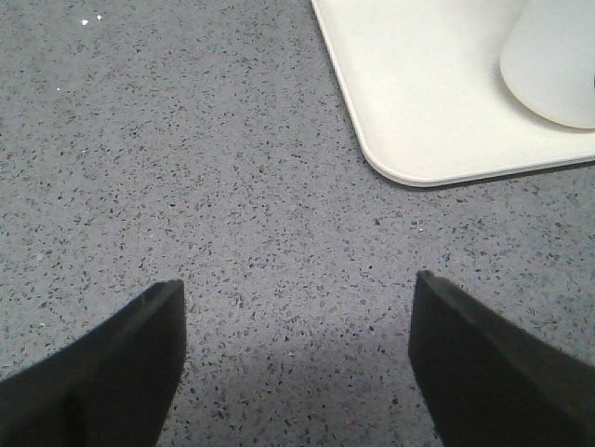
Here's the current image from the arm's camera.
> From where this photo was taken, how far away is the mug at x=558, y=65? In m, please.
0.259 m.
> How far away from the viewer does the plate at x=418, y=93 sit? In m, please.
0.308 m.
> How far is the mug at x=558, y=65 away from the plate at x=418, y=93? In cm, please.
8.2 cm.
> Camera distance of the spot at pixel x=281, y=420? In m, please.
0.197 m.
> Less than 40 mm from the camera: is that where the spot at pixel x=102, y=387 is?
No.
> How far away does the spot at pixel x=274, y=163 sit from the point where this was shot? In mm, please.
277 mm.
